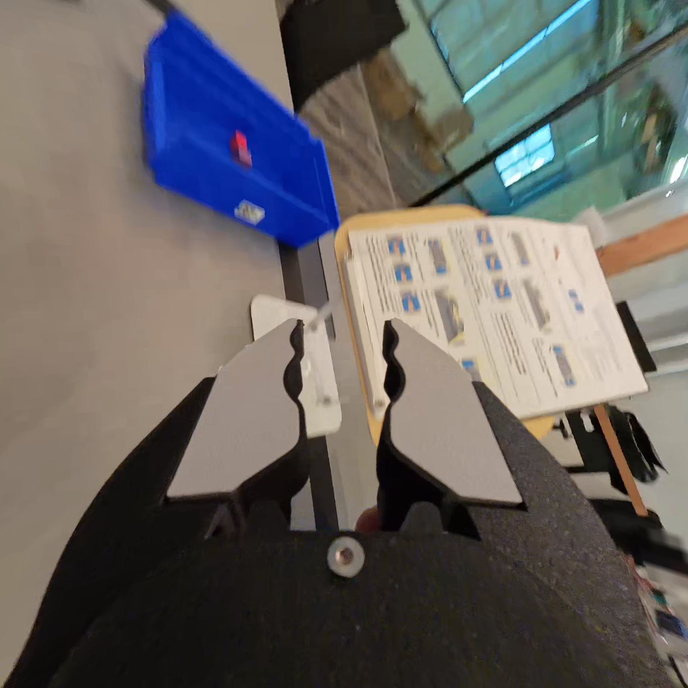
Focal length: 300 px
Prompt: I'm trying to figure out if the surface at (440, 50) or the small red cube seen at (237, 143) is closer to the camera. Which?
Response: the small red cube seen at (237, 143)

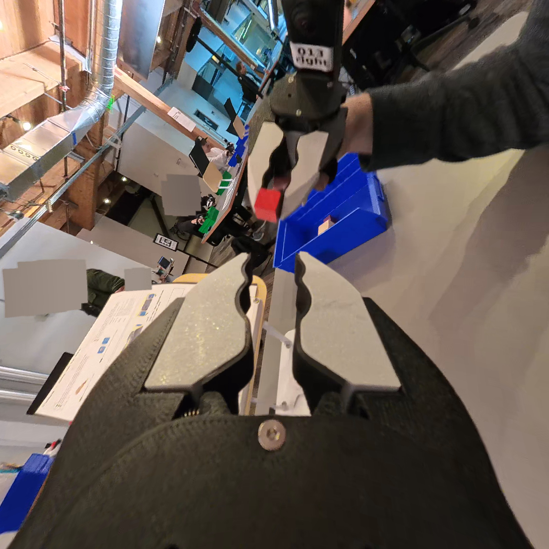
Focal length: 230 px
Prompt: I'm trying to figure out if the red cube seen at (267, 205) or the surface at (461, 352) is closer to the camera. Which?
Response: the red cube seen at (267, 205)

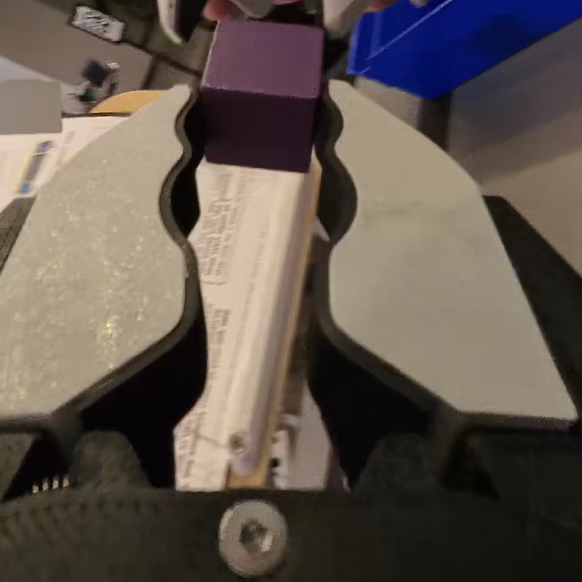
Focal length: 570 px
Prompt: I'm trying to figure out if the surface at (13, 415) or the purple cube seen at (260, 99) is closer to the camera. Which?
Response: the surface at (13, 415)

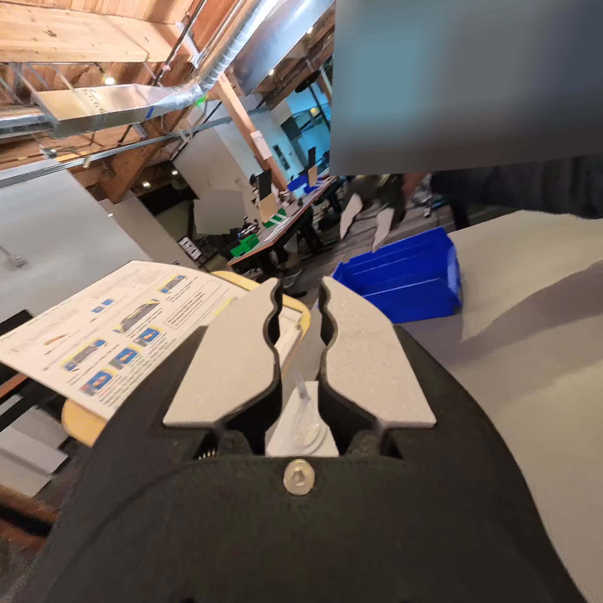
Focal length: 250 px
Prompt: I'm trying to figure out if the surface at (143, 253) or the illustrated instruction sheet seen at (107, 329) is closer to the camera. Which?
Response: the illustrated instruction sheet seen at (107, 329)

